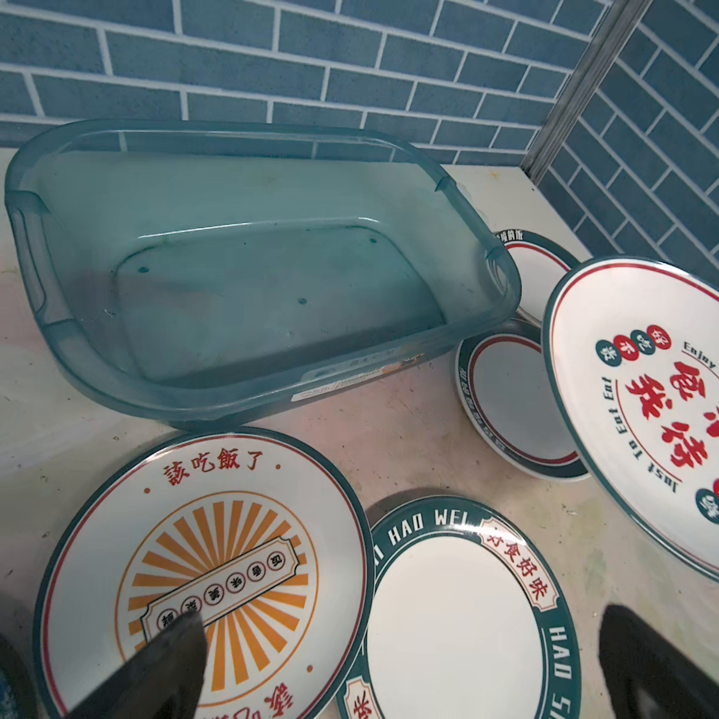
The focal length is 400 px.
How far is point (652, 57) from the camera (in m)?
0.58
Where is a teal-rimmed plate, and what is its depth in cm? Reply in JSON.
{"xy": [470, 650], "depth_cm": 28.4}
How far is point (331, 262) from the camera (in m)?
0.42
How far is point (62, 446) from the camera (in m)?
0.26
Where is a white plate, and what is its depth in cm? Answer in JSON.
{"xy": [226, 528], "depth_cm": 26.7}
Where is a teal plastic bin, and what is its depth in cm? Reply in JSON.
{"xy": [250, 265], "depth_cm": 37.9}
